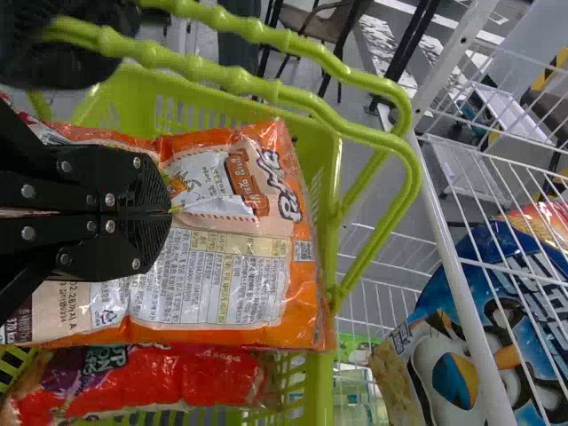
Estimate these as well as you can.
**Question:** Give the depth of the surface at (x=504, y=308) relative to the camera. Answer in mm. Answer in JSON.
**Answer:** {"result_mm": 344}

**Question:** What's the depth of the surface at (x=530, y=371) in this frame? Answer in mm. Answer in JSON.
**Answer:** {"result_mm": 307}

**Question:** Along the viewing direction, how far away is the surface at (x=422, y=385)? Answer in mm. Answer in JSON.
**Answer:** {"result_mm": 387}

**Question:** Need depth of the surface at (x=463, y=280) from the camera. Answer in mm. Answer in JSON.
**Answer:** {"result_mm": 238}

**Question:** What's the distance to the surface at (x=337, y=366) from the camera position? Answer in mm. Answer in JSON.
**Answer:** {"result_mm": 634}

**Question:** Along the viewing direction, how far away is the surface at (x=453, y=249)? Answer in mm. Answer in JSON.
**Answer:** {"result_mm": 258}

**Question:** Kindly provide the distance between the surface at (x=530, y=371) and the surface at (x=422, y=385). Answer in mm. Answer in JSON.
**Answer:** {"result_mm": 116}

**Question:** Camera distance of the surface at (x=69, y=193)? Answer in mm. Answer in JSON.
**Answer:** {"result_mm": 110}

